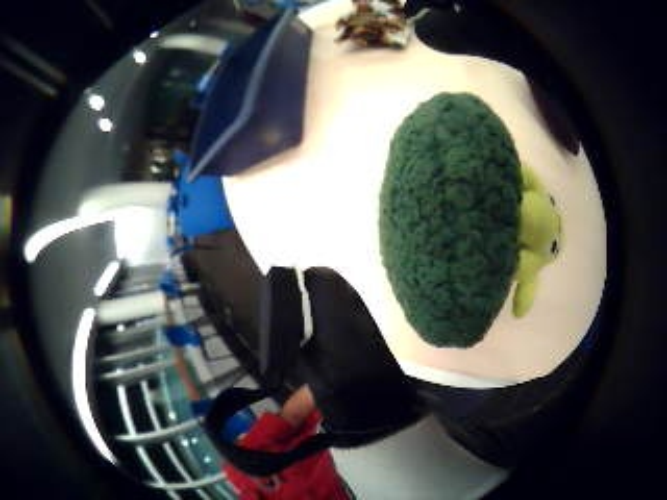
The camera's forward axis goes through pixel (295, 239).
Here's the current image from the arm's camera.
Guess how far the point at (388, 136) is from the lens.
12.4 cm from the camera.
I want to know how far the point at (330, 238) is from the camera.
I'd estimate 17.9 cm.
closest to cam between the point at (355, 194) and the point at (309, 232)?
The point at (355, 194) is nearer.
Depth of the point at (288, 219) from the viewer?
21.5 cm from the camera.
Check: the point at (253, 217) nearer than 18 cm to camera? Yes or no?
no
